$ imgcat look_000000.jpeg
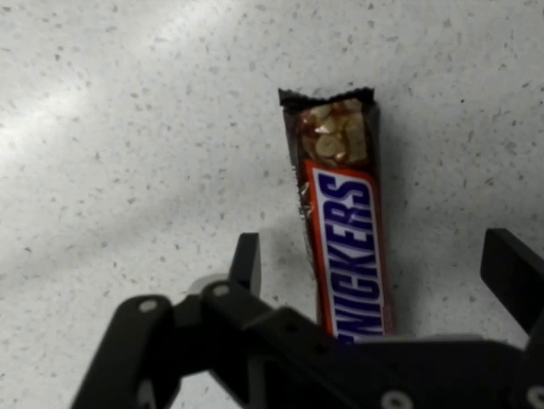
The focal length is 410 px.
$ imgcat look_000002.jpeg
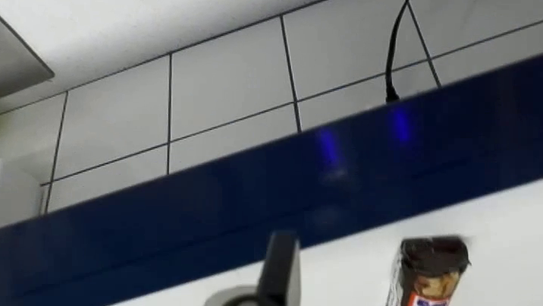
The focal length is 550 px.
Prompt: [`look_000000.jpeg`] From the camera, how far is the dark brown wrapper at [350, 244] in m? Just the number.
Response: 0.149

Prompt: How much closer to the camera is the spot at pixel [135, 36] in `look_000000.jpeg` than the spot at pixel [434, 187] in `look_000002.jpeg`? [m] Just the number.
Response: 0.102

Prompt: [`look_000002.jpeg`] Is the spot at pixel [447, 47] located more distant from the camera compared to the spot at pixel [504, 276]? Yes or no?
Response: Yes.

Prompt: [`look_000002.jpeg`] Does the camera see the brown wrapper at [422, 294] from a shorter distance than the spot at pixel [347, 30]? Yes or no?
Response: Yes.

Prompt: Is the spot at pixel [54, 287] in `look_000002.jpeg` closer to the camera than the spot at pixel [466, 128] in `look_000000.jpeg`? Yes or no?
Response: No.

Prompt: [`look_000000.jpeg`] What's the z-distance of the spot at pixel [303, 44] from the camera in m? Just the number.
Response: 0.153

